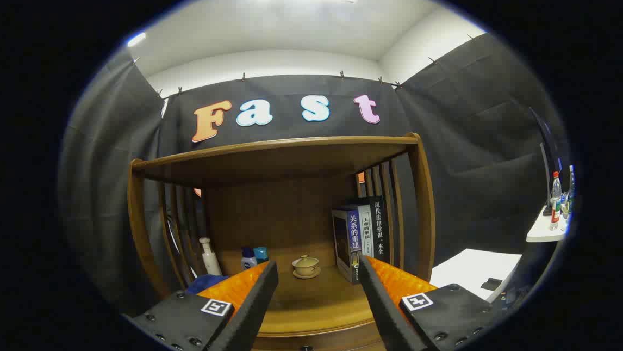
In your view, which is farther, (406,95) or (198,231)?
(406,95)

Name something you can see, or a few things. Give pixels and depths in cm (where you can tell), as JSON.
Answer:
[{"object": "wooden countertop", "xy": [316, 307], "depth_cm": 31.9}, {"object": "white bottle", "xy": [210, 257], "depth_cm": 42.9}, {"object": "blue cloth", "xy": [204, 283], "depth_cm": 32.3}, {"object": "saucer", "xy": [304, 277], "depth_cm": 49.0}, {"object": "wooden cabinet", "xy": [283, 149], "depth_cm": 30.7}, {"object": "white table", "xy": [473, 269]}]

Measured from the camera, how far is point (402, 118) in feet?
4.064

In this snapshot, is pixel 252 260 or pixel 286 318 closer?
pixel 286 318

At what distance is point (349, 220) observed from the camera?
0.438m

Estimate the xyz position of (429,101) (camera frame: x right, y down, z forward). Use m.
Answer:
(0.979, -0.746, 1.140)

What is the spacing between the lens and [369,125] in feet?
3.809

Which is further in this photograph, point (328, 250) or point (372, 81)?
point (372, 81)

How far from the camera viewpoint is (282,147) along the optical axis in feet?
0.959

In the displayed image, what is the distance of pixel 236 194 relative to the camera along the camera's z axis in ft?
1.973

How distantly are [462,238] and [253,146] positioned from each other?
1438 millimetres

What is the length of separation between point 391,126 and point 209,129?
127.9cm

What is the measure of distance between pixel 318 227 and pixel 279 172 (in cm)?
28.7

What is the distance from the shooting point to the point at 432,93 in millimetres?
1099

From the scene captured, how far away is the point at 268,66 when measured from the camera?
4.350 feet

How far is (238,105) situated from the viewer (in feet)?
3.478

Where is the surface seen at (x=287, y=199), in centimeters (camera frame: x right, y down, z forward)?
(-8.7, 9.9, 62.5)

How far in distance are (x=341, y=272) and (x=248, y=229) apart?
0.368 meters
